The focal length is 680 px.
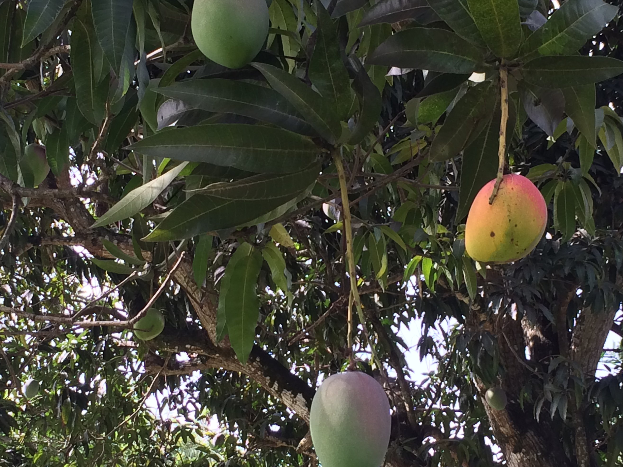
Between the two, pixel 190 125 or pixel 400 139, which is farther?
pixel 400 139

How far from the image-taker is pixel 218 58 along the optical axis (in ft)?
3.18

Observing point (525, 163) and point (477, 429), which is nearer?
point (525, 163)

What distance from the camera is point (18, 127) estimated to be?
220 centimetres

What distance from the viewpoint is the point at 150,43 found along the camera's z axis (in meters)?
1.38

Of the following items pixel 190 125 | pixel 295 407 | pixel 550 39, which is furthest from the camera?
pixel 295 407

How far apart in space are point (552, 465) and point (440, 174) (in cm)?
208

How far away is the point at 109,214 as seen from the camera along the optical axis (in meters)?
1.06

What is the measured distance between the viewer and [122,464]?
15.5ft

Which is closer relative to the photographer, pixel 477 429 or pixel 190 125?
pixel 190 125

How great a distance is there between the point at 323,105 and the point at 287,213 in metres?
0.45

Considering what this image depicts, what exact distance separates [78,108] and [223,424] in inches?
155

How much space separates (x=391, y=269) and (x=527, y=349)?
3.26ft

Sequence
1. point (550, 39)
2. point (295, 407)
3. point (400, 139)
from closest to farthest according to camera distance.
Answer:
point (550, 39) → point (400, 139) → point (295, 407)

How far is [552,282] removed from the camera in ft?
10.9

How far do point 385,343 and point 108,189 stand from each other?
1.75 m

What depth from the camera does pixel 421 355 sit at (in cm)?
337

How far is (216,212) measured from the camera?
0.90 metres

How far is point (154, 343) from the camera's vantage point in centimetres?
360

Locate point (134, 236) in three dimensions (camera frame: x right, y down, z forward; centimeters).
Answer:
(-46, 1, 177)

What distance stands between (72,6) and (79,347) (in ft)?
10.7

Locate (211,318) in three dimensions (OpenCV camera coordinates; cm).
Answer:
(-52, 44, 350)

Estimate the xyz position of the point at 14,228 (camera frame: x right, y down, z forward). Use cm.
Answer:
(-129, -2, 294)
